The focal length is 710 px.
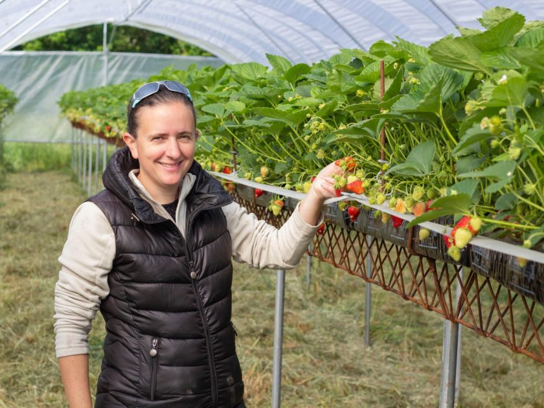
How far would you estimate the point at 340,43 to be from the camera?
923cm

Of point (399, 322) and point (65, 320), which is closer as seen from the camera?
point (65, 320)

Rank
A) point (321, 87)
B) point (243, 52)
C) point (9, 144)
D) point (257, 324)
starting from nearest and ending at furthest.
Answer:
point (321, 87) → point (257, 324) → point (243, 52) → point (9, 144)

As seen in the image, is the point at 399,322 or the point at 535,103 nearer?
the point at 535,103

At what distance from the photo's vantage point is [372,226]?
2.03 metres

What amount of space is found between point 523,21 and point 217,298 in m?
1.12

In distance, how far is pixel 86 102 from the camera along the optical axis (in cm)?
1198

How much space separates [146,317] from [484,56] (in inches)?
44.6

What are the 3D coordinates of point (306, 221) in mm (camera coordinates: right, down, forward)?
(101, 52, 2055)

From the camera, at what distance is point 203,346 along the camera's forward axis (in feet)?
6.37

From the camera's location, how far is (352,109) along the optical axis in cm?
197

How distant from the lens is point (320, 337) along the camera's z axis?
531 centimetres

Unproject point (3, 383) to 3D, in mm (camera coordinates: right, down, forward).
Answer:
(-1590, 1064, 4191)

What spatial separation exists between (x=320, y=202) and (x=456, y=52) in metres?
0.78

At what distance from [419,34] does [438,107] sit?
20.1 ft

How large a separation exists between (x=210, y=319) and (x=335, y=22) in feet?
22.6

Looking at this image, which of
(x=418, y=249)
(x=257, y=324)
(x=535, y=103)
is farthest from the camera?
(x=257, y=324)

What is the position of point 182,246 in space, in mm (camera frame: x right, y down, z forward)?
(-249, 118, 1964)

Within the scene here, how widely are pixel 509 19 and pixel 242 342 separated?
4085 mm

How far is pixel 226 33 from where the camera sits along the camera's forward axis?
1395 centimetres

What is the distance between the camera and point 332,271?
695cm

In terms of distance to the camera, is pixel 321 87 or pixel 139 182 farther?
pixel 321 87

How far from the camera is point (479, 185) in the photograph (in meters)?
1.50
